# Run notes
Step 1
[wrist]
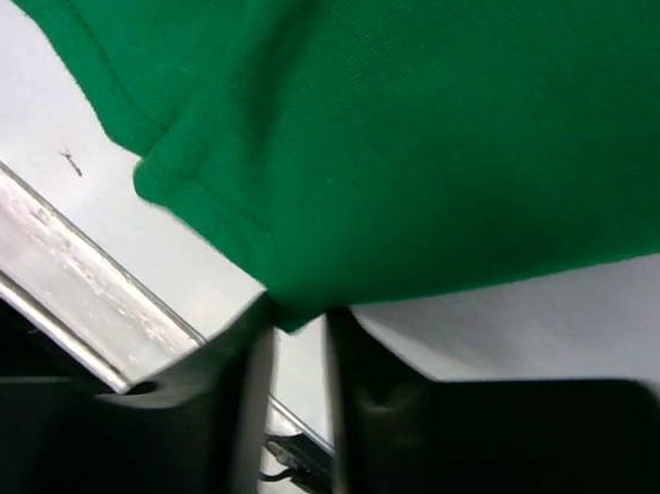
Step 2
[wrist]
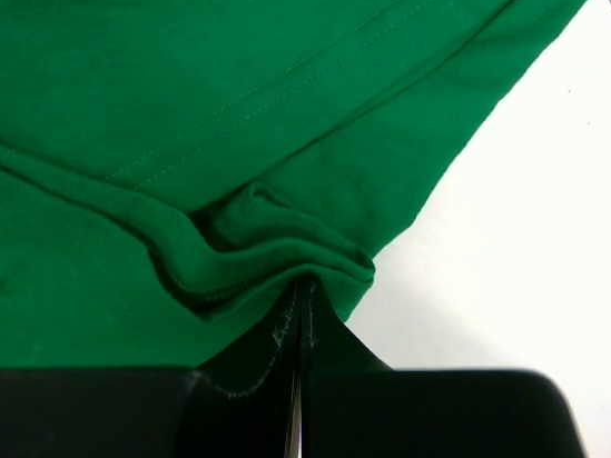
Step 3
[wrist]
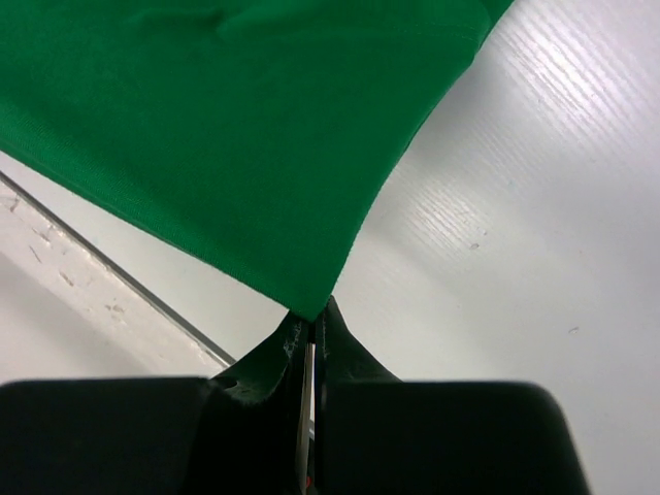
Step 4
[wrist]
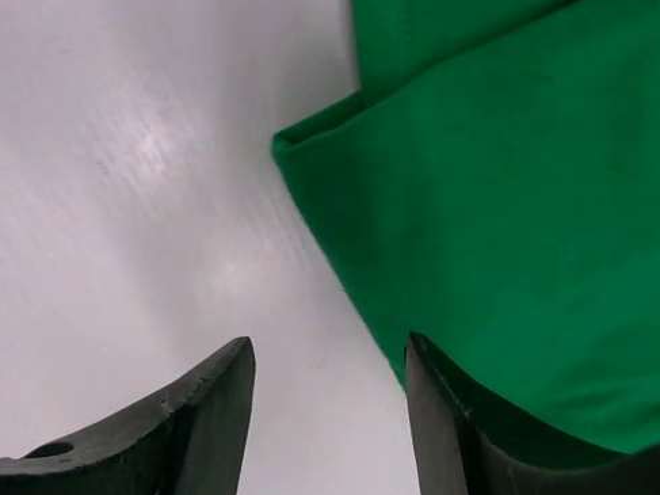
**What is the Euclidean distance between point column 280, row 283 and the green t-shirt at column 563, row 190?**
roughly 105 millimetres

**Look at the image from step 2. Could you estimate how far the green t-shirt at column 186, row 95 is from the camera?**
133 millimetres from the camera.

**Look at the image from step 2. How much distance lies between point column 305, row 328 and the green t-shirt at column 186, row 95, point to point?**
That's roughly 79 millimetres.

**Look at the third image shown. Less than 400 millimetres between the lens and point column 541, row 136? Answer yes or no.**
Yes.

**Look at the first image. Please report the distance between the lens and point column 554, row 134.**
About 71 millimetres from the camera.

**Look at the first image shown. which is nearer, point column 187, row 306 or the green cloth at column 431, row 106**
The green cloth at column 431, row 106.

